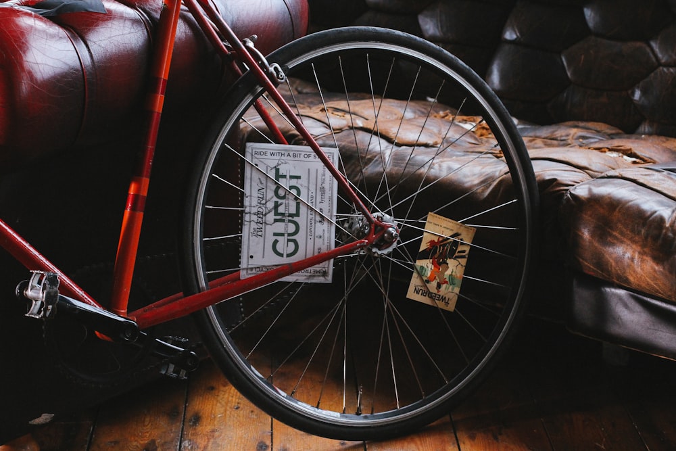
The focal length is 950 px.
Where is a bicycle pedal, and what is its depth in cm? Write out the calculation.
Pixel: (40, 293)
Endpoints: (35, 317), (44, 271)
Span in the image = √((44 − 35)² + (317 − 271)²) = 47 px
True span ≈ 6.4 cm
Distance from the camera = focal length × true span / span in the image = 950 × 6.4 / 47 = 129.4 cm
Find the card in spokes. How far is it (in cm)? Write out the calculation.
Pixel: (441, 262)
Endpoints: (430, 305), (451, 219)
Span in the image = √((451 − 430)² + (305 − 219)²) = 89 px
True span ≈ 15.1 cm
Distance from the camera = focal length × true span / span in the image = 950 × 15.1 / 89 = 161.2 cm
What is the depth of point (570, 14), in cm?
200.6
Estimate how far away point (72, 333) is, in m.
1.447
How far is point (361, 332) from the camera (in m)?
1.866
